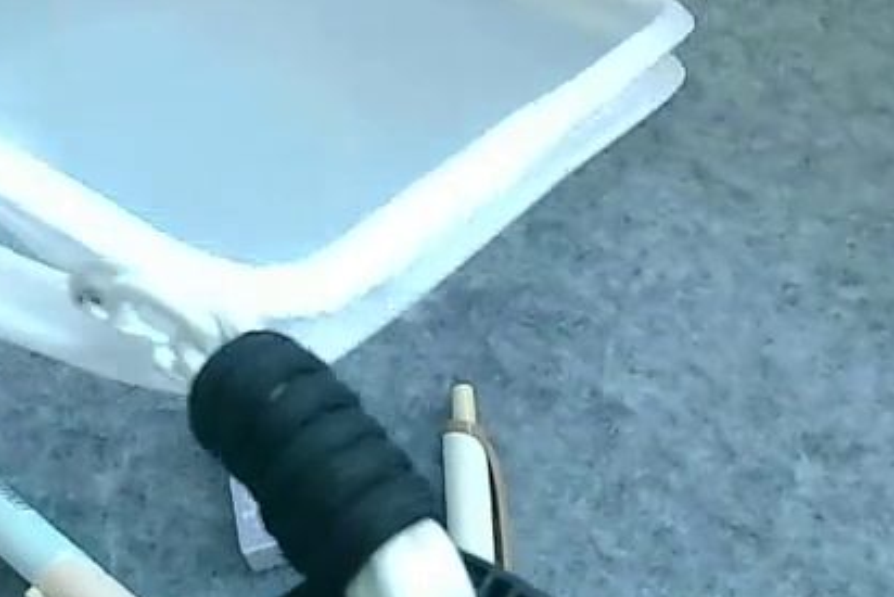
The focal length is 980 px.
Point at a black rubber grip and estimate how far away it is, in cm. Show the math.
Pixel: (309, 448)
Edge pixels: (220, 351), (379, 546)
Size in the image = √((379 - 220)² + (546 - 351)²) = 252 px
Real size ≈ 2.9 cm
Distance = focal length · real size / size in the image = 980 · 2.9 / 252 = 11.3 cm
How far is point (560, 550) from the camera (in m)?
0.234
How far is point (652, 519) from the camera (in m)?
0.238
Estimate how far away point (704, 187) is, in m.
0.285
